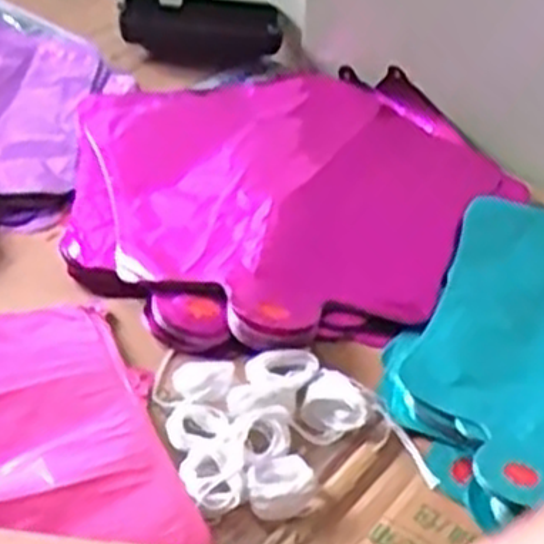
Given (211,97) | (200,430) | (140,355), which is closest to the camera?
(200,430)

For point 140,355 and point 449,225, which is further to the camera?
point 449,225

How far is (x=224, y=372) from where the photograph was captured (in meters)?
0.47

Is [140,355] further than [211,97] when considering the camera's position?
No

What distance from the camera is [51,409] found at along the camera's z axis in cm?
45.1

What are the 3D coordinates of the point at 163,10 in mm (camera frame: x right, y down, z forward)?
(-80, -192, 778)

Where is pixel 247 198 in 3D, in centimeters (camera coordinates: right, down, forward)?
(-1.4, -4.1, 58.4)

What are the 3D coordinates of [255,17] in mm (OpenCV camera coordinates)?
(-12, -186, 771)

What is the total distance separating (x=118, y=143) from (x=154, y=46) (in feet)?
0.50

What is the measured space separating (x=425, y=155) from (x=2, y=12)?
0.35 meters

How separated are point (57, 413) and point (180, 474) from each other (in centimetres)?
6.3

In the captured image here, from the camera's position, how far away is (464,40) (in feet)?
2.19

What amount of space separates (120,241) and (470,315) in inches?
7.34

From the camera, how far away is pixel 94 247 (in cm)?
54.8

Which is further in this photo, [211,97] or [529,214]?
[211,97]

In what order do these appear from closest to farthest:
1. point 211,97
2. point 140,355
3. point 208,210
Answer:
point 140,355, point 208,210, point 211,97

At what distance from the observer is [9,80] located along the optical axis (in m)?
0.68

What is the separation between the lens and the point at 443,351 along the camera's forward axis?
1.633 ft

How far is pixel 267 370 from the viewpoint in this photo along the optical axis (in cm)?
47.9

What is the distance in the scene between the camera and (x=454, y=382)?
0.48m

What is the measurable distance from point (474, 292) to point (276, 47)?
12.19 inches

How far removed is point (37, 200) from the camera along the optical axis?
1.903 ft

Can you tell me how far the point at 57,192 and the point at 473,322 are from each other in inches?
9.83
